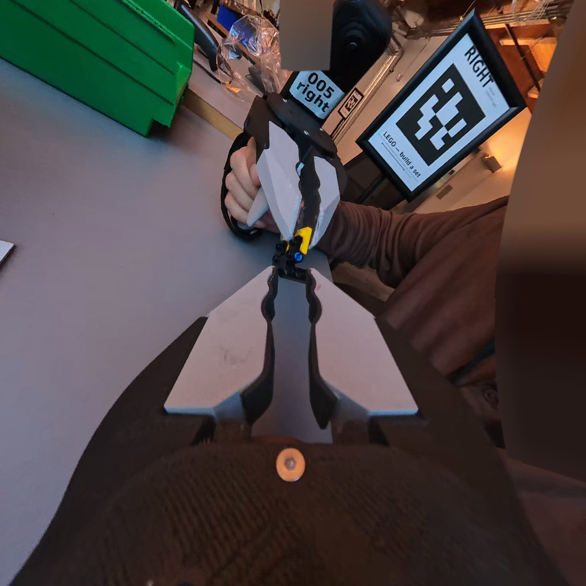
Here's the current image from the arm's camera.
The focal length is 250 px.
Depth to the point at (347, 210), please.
37.5 cm.
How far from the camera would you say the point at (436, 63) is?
55.4 cm.
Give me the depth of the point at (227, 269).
23.2 cm.
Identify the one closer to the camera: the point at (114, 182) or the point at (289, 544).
The point at (289, 544).
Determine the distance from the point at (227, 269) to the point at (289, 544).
21.2 cm.
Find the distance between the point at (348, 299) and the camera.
10.5 cm.
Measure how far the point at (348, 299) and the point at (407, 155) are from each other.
74.0 cm.
